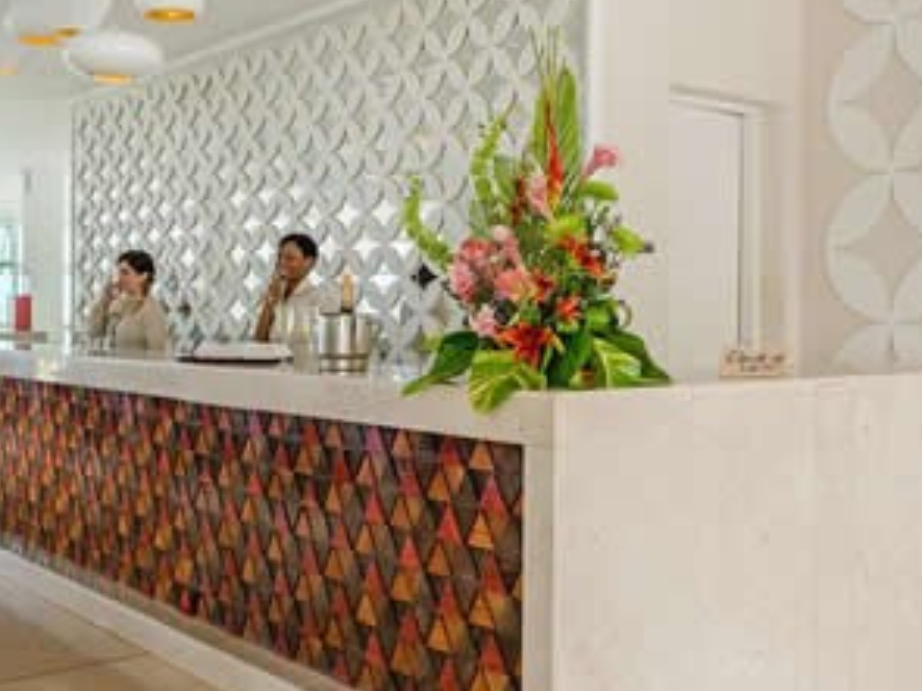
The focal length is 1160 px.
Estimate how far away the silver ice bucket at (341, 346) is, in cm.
335.7
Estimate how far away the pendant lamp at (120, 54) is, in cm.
407.0
